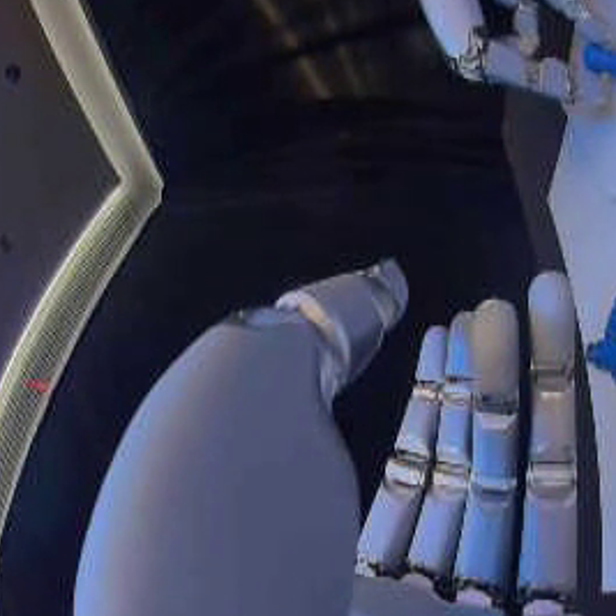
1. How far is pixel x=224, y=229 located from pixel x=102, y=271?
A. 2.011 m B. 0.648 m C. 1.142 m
B. 0.648 m
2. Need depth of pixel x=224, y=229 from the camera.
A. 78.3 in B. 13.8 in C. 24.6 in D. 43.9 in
D. 43.9 in
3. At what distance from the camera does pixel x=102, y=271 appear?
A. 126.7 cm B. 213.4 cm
A. 126.7 cm
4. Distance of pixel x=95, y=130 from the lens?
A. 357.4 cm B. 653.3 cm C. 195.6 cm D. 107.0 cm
D. 107.0 cm
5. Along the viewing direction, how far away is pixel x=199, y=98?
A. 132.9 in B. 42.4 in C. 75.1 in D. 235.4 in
B. 42.4 in
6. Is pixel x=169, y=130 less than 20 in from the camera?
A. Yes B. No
B. No
